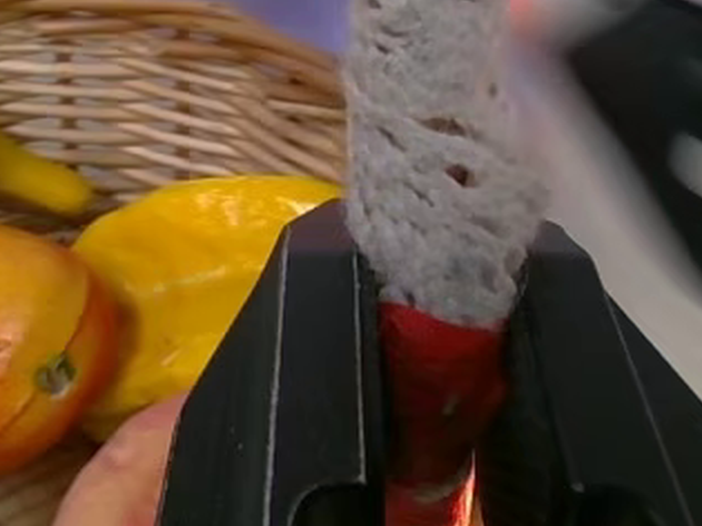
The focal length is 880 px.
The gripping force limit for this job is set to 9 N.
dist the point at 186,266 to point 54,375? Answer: 4.2cm
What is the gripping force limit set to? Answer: 9 N
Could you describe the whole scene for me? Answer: A black gripper is holding an object with a rough, pitted grey part and a shiny red part. Behind it on the left are a round orange fruit-like item and glossy yellow items by a woven wicker basket. The background on the right is blurry, with pale and dark areas.
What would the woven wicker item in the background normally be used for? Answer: Holding or carrying things
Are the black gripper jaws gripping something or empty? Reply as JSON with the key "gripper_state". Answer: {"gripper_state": "gripping something"}
